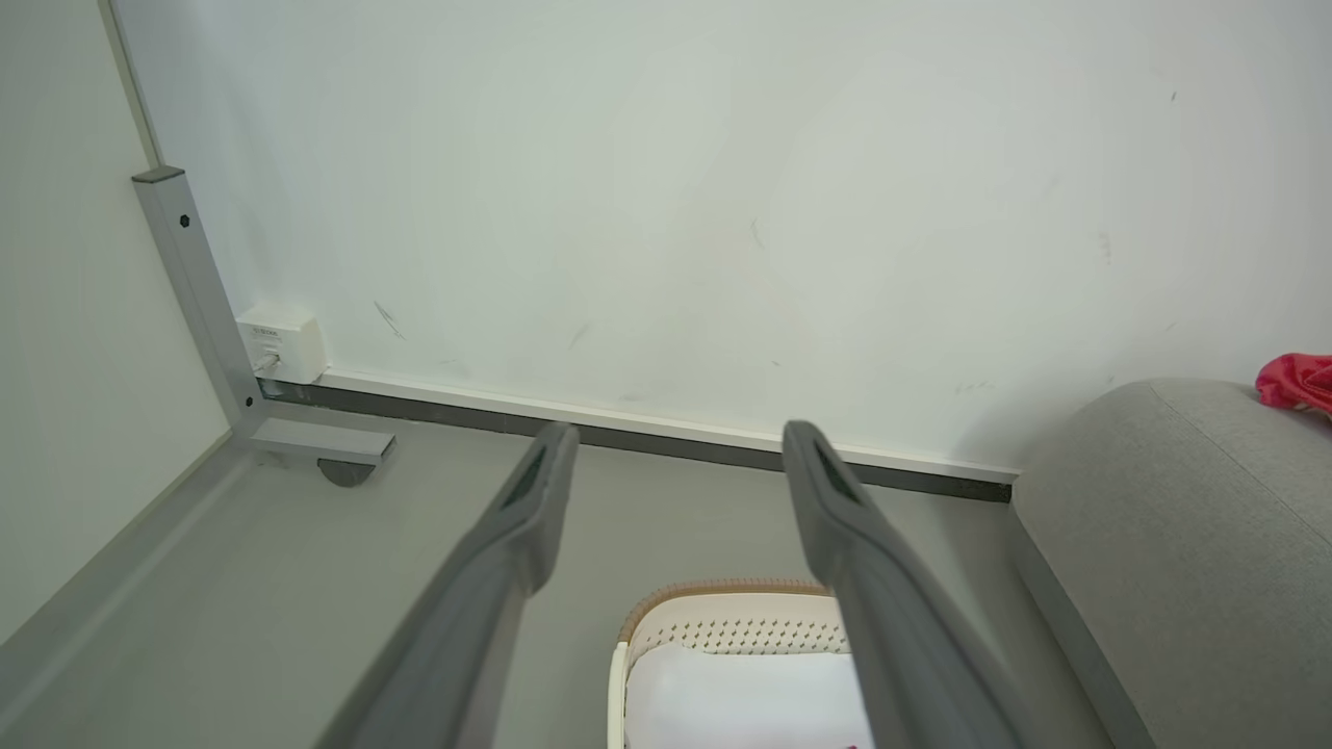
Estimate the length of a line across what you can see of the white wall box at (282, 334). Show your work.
True span ~ 11.1 cm
Edges: (272, 304), (298, 382)
Span in pixels = sqrt((298 - 272)**2 + (382 - 304)**2) = 82 px
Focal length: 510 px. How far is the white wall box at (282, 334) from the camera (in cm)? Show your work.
Distance = focal length * true span / span in pixels = 510 * 11.1 / 82 = 69.0 cm
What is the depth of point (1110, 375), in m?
0.71
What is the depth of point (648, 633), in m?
0.45
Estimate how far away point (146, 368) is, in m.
0.48
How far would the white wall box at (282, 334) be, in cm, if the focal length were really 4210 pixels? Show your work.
Distance = focal length * true span / span in pixels = 4210 * 11.1 / 82 = 569.9 cm
